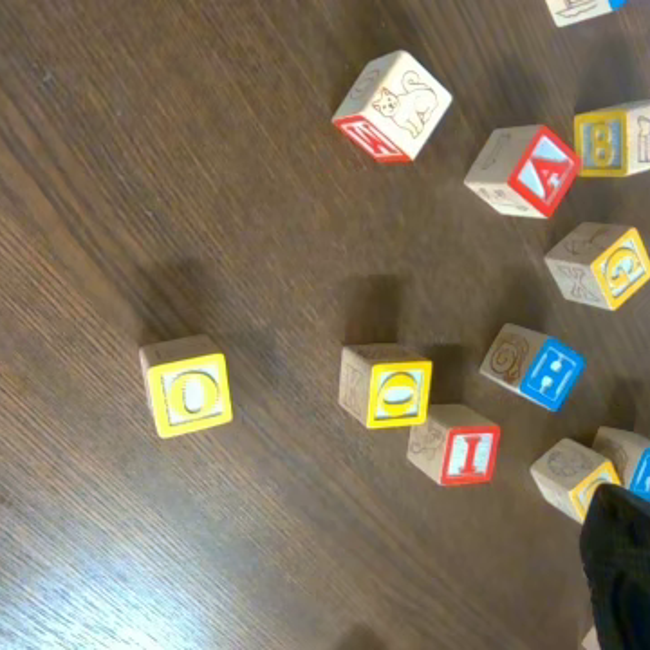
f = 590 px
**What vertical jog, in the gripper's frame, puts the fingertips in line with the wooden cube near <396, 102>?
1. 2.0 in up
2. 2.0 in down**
1

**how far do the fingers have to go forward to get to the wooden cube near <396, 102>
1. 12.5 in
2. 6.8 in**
2

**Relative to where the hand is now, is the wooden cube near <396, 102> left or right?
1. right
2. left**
1

